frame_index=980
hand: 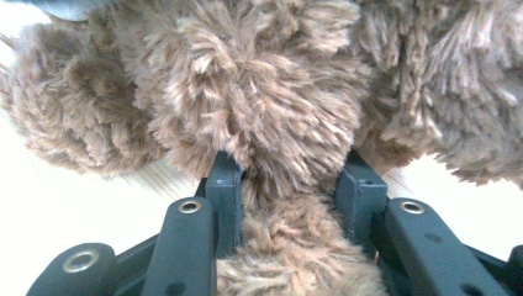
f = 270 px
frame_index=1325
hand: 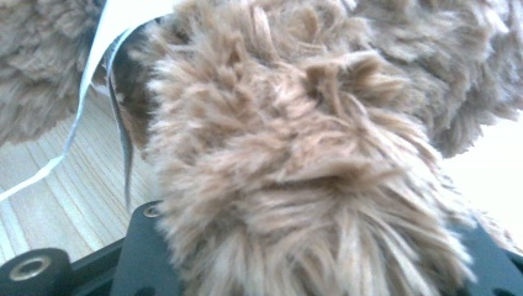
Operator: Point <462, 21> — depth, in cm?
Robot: Roughly 7.8 centimeters.
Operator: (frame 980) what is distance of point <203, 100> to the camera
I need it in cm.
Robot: Roughly 8.0 centimeters.
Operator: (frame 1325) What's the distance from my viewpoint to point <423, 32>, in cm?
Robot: Roughly 7.8 centimeters.
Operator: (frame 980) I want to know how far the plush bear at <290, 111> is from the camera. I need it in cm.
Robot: Roughly 7.6 centimeters.
